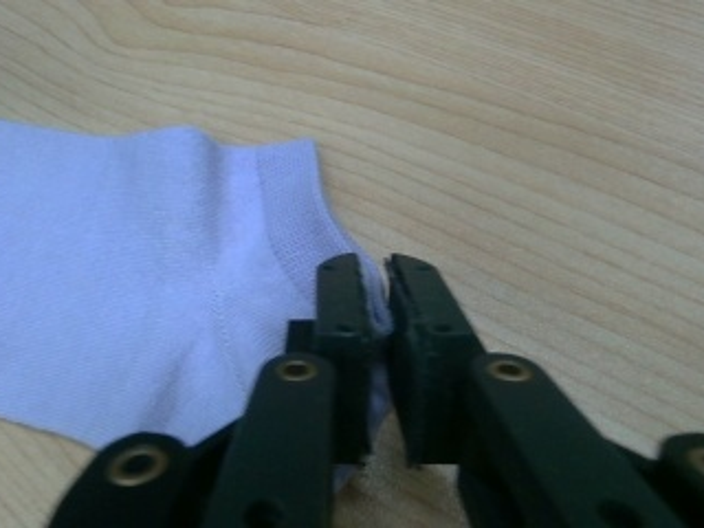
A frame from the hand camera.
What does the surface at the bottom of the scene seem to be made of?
Wood, or a wood-look laminate.
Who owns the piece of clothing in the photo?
The photo can't tell me that.
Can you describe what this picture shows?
A black gripper is pinching the edge of a light purple-blue sock lying on a surface with a light wood grain.
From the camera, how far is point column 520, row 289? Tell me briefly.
Looks like 11.7 centimeters.
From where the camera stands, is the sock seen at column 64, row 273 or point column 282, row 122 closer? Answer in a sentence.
The sock seen at column 64, row 273 is closer to the camera.
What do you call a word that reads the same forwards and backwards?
A palindrome.
